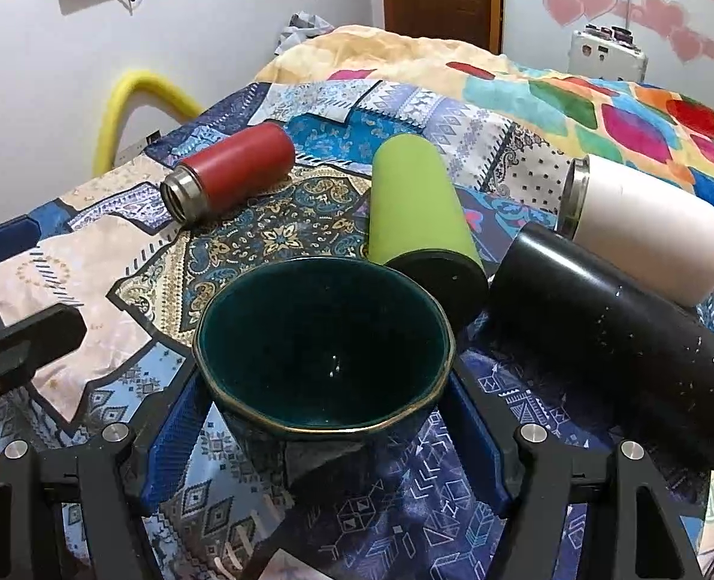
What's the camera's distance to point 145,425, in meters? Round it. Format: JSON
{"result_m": 0.07}
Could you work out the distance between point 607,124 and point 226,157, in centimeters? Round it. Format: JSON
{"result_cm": 66}
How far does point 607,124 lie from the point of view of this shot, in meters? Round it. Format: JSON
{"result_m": 0.52}
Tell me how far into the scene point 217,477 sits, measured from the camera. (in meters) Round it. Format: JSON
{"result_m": 0.15}
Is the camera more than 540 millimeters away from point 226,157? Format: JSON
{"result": false}
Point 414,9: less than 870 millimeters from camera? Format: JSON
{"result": false}
